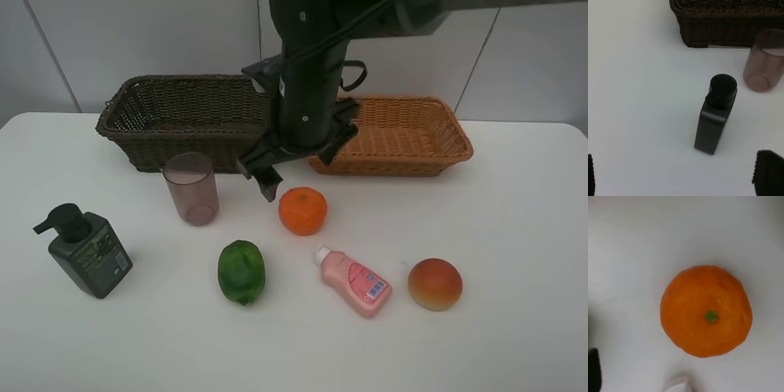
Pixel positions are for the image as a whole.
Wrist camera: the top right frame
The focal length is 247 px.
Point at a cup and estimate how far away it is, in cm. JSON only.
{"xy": [769, 61], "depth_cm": 37.7}
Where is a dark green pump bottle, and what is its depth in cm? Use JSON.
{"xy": [716, 114], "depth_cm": 29.7}
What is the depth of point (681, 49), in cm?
51.0
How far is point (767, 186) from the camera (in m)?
0.109
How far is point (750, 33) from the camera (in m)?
0.470
